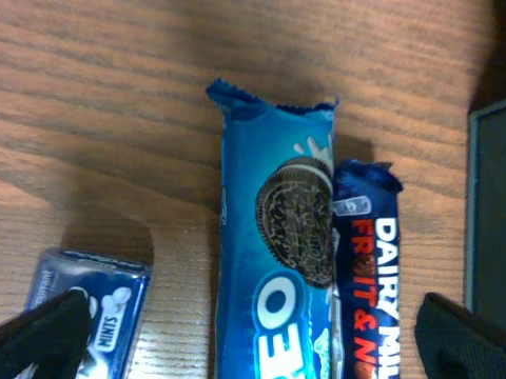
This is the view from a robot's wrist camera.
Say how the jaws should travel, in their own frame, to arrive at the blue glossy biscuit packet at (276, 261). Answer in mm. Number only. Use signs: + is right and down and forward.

(10, -1, 21)

